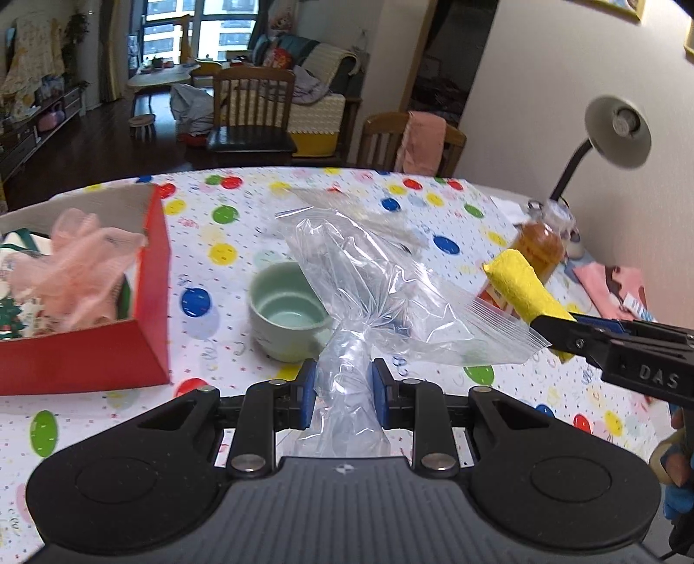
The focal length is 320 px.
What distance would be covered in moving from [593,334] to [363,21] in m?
2.320

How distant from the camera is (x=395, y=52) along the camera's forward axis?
1.633 meters

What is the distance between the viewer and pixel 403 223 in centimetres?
54.0

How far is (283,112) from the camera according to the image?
1565 millimetres

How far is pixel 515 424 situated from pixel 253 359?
27.8 centimetres

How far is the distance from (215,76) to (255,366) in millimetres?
1630

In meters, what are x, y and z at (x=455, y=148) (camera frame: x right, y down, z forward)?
(0.424, -0.535, 1.100)

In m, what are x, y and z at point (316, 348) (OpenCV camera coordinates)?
(-0.024, 0.052, 0.288)

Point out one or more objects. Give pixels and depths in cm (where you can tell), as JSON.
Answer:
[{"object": "clear zip bag", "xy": [382, 300]}, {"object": "pale green cup", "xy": [289, 313], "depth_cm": 34.0}, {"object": "spotted tablecloth", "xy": [226, 217], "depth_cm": 46.5}, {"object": "yellow cloth", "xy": [521, 291], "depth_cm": 19.6}, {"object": "red box", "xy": [148, 282], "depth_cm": 25.2}]

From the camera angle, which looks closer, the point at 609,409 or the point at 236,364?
the point at 236,364

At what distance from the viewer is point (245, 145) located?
1368 millimetres

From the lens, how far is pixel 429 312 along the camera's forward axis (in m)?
0.173

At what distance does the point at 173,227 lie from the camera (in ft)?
1.410

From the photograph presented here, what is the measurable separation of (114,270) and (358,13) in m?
2.375

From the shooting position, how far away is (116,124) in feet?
7.974

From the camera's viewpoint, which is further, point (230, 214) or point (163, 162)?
point (163, 162)

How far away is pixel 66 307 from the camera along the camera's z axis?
0.651ft

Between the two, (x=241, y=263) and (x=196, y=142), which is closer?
(x=241, y=263)
